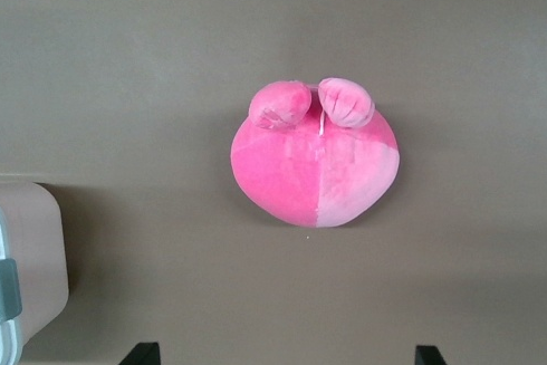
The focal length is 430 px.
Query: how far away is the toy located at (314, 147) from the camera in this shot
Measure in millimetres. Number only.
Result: 427
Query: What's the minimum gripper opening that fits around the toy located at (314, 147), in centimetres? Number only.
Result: 18.7
